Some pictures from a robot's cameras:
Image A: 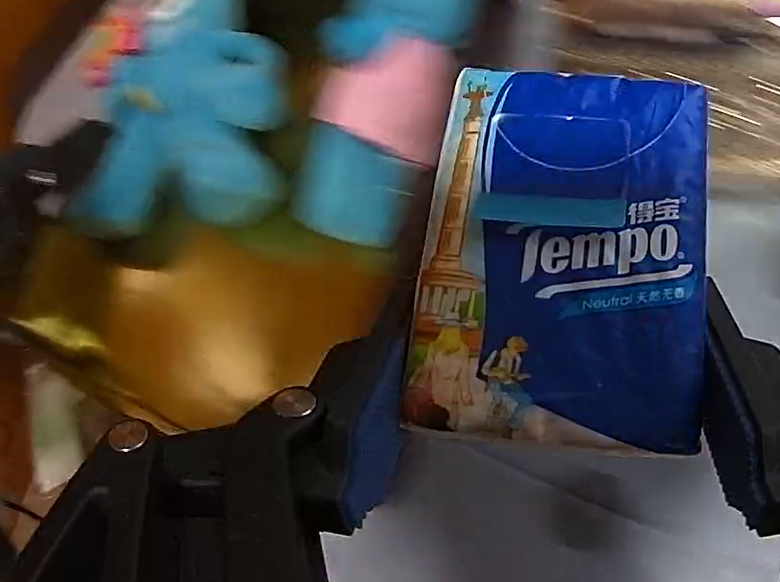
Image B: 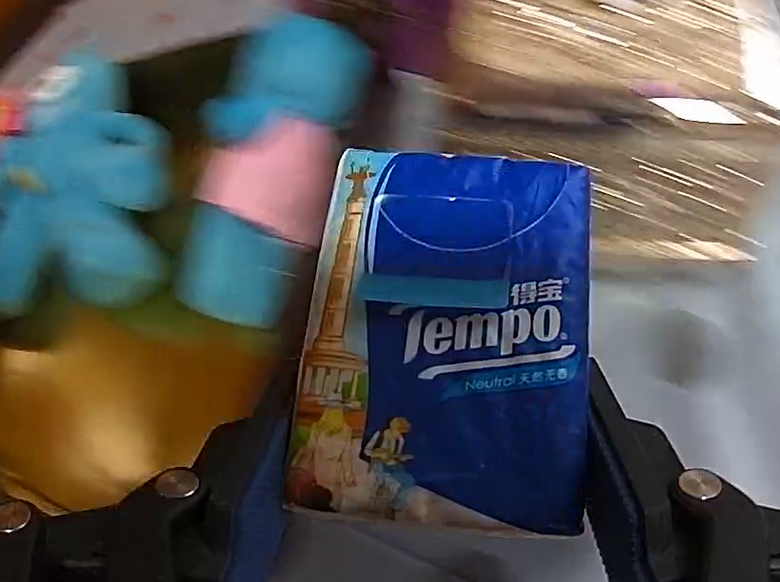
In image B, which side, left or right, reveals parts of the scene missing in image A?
Right.

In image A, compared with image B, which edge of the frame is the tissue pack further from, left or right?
Left.

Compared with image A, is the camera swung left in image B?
No.

